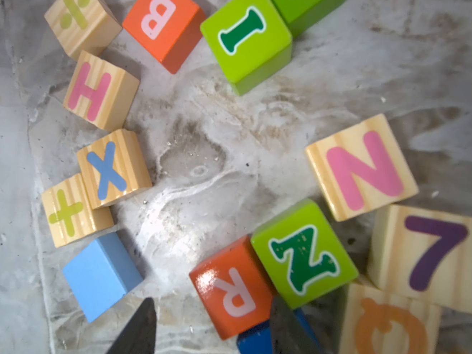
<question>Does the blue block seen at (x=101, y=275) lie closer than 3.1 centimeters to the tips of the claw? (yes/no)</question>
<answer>No</answer>
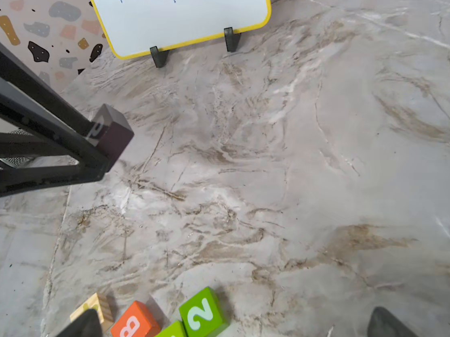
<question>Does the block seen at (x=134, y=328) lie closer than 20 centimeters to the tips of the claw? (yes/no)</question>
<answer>Yes</answer>
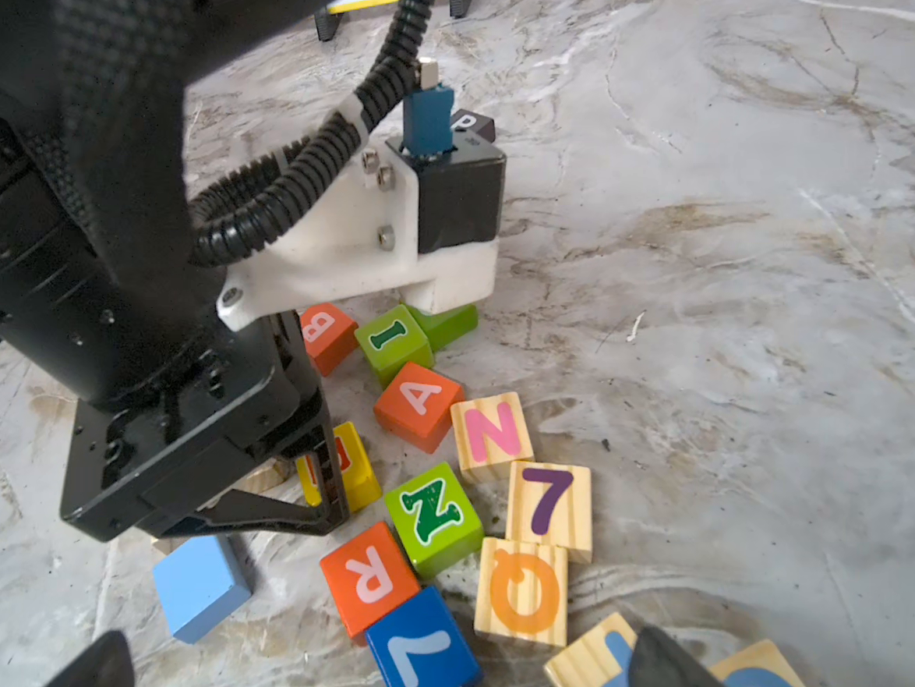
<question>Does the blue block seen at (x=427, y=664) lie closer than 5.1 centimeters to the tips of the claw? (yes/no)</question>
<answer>No</answer>
